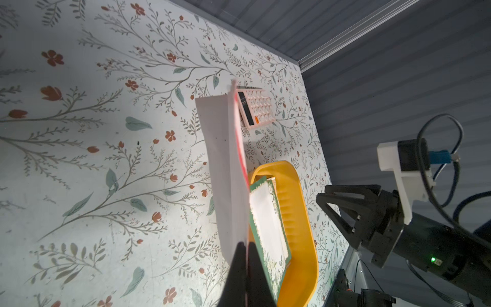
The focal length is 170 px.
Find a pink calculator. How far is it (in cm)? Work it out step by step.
Location: (256, 111)
Edge pixels: (251, 87), (260, 125)
Size in the image = √((260 − 251)² + (125 − 87)²) = 39 px
Real size ≈ 9.0 cm
Depth = focal length × real size / size in the image = 170 × 9.0 / 39 = 39.2 cm
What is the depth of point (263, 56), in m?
0.510
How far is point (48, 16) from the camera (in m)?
0.191
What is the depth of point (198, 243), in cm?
25.4
